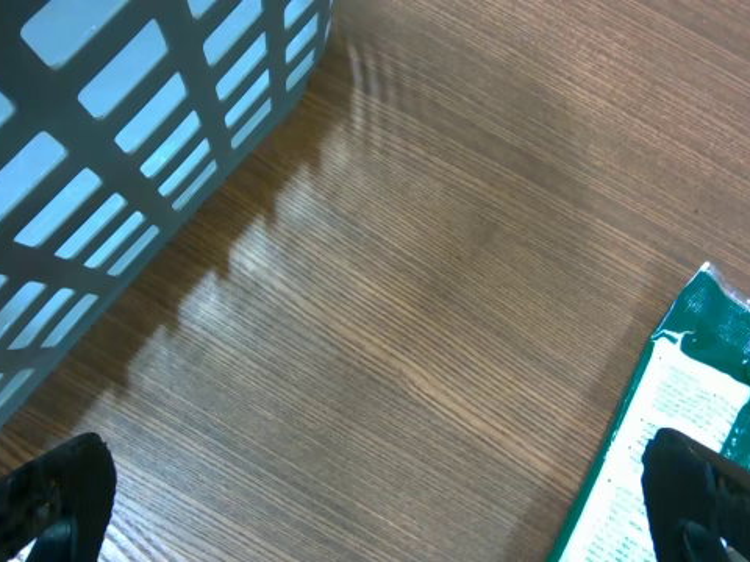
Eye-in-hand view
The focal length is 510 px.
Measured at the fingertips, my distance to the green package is 0.246 m.
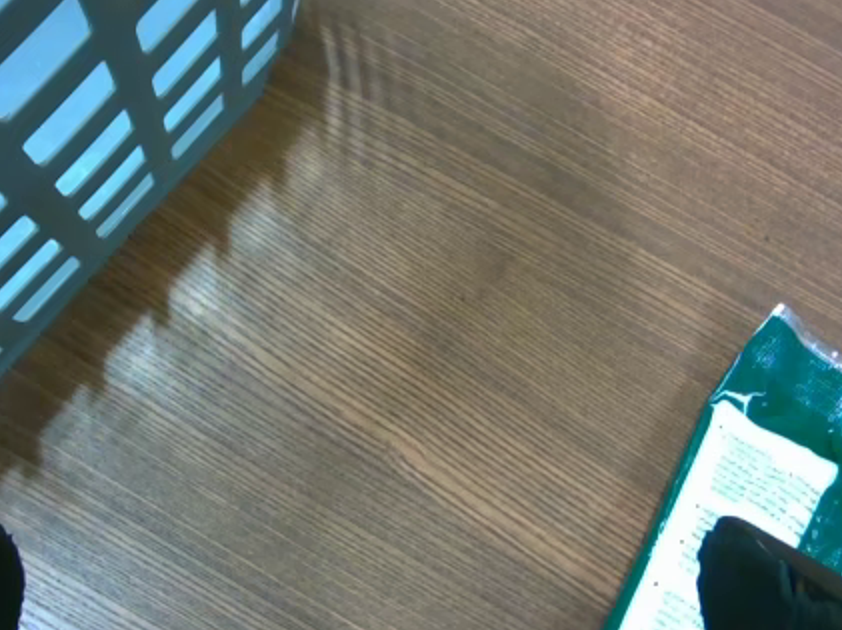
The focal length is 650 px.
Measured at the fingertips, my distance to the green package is 0.245 m.
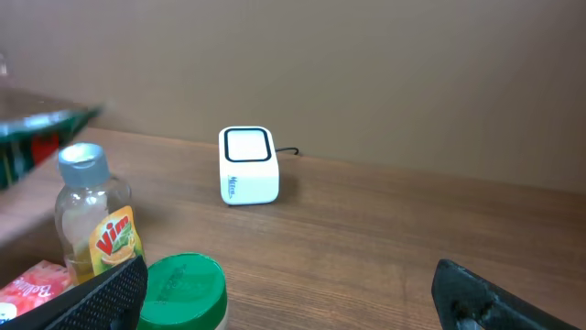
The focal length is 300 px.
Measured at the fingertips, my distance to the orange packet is 0.296 m.
